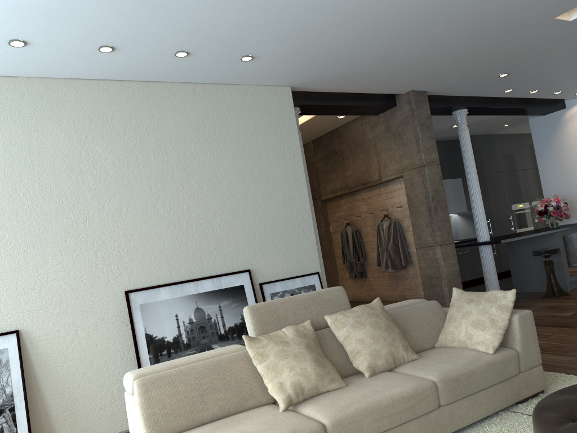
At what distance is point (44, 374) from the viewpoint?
12.7 feet

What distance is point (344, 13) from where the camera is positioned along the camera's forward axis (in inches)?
153

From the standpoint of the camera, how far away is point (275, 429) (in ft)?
8.18

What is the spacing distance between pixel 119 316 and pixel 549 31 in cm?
490

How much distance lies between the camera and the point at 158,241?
14.6 ft

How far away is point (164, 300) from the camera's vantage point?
14.3 ft

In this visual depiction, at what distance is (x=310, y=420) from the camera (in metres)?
2.56

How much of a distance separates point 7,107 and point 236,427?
312 centimetres

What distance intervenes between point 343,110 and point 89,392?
14.0 feet

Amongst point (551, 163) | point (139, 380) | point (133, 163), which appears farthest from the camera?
point (551, 163)

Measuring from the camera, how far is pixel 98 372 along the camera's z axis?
4056 mm

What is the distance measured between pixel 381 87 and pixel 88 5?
3645 millimetres

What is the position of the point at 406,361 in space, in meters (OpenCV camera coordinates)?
(0.78, 0.96, 3.32)

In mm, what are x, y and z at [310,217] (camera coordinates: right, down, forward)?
(229, 15, 5276)

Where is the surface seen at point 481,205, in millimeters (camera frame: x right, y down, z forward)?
(2809, -160, 7272)

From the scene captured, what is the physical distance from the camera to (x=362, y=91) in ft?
19.6

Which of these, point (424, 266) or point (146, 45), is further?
point (424, 266)

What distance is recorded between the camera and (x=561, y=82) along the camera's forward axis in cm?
712

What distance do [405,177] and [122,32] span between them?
4.08m

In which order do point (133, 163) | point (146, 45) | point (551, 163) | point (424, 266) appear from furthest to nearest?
point (551, 163) > point (424, 266) > point (133, 163) > point (146, 45)

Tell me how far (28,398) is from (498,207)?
922cm

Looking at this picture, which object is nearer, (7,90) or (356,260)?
(7,90)

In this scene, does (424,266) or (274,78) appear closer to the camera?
(274,78)
